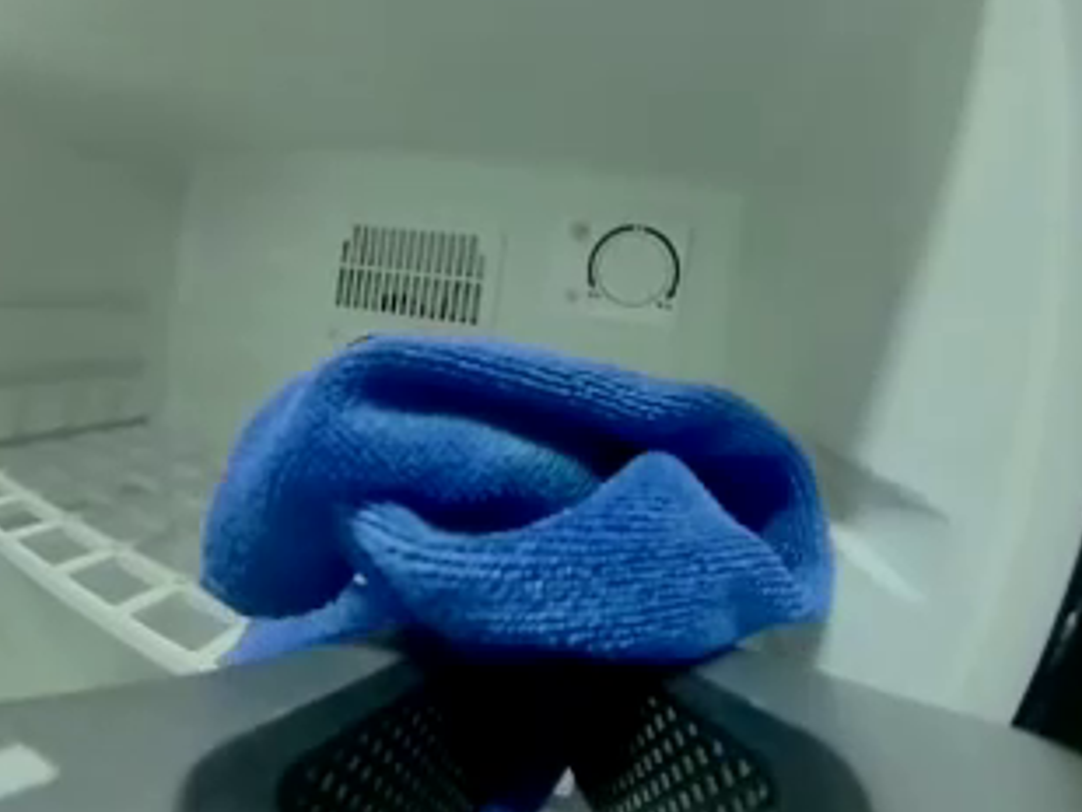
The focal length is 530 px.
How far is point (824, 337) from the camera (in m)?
0.109
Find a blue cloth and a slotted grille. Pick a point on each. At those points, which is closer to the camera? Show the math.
Blue cloth: at (516, 505), depth ≈ 7.9 cm
Slotted grille: at (414, 274), depth ≈ 28.0 cm
Compare the depths: 7.9 < 28.0
Answer: blue cloth
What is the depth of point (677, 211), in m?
0.247
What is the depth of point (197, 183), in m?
0.306
